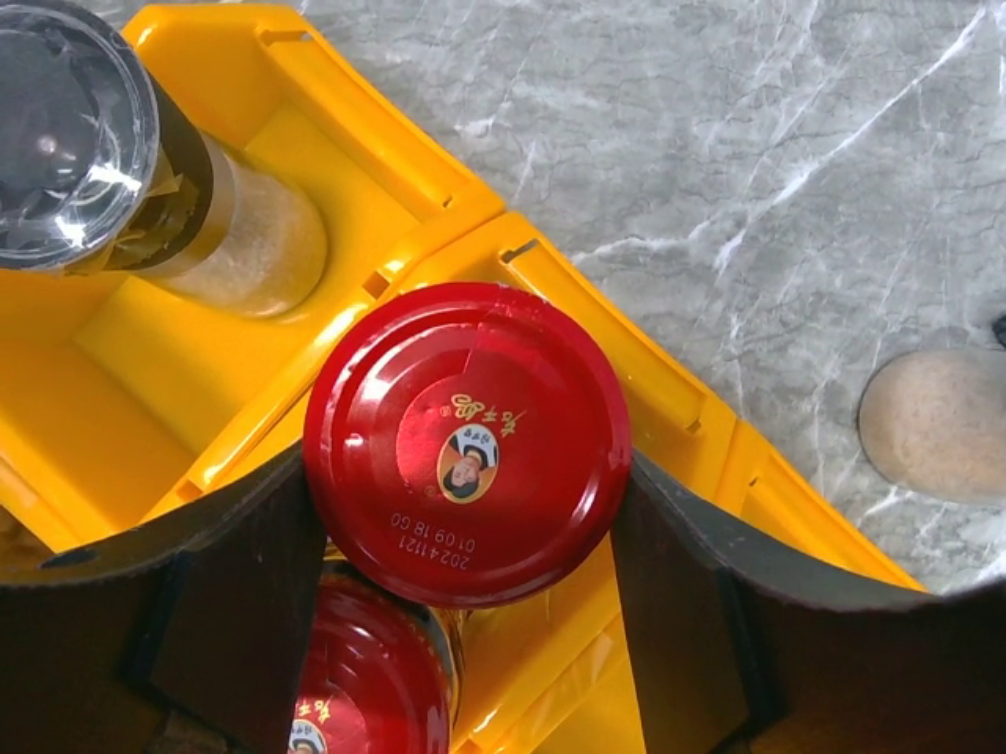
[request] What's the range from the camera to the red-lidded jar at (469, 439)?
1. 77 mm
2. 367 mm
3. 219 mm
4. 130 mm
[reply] 4.
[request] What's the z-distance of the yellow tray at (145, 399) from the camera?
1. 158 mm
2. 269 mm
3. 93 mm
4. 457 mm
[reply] 2.
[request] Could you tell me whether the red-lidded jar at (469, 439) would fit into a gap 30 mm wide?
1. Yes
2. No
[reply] 2.
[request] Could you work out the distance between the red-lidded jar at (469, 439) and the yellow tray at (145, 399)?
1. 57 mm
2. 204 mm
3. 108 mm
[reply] 2.
